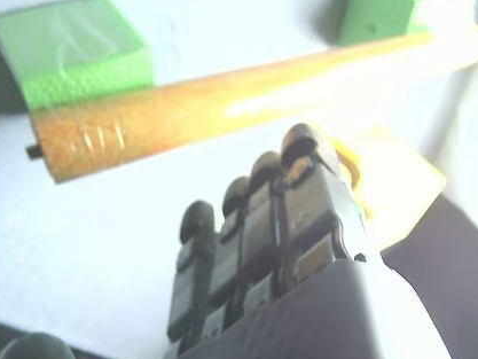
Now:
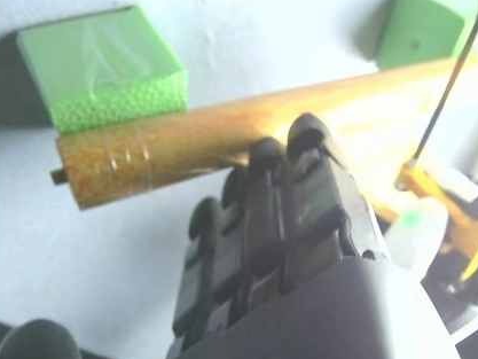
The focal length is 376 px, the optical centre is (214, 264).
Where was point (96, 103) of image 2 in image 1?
[67, 80]
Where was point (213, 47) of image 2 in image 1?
[180, 33]
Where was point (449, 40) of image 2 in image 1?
[403, 20]
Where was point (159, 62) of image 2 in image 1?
[126, 41]
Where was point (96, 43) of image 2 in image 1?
[66, 26]
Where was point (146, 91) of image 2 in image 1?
[114, 68]
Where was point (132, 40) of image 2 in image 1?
[100, 23]
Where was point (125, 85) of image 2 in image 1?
[94, 63]
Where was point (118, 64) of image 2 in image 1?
[87, 44]
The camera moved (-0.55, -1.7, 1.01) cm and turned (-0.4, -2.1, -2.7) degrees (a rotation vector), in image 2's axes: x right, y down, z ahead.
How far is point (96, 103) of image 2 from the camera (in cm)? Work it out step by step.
In image 1: (67, 80)
Lens distortion: small
Without the rotation = (67, 80) rotated by (0.4, 2.1, 2.7) degrees = (91, 73)
Shift in y = 73 − 103 = -30 px
Pixels from centre = 73 − 264 = -191 px
Depth = (focal length × move down − pixels from centre × move ahead) ÷ shift = (376 × (-1.7) − (-191) × 1.01) ÷ (-30) = (-639.2 − (-192.91)) ÷ (-30) = -446.29 ÷ (-30) = 14.9 cm
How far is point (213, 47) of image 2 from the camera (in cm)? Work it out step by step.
In image 1: (180, 33)
Lens distortion: small
Without the rotation = (180, 33) rotated by (0.4, 2.1, 2.7) degrees = (205, 29)
Shift in y = 29 − 47 = -18 px
Pixels from centre = 29 − 264 = -235 px
Depth = (focal length × move down − pixels from centre × move ahead) ÷ shift = (376 × (-1.7) − (-235) × 1.01) ÷ (-18) = (-639.2 − (-237.35)) ÷ (-18) = -401.85 ÷ (-18) = 22.3 cm
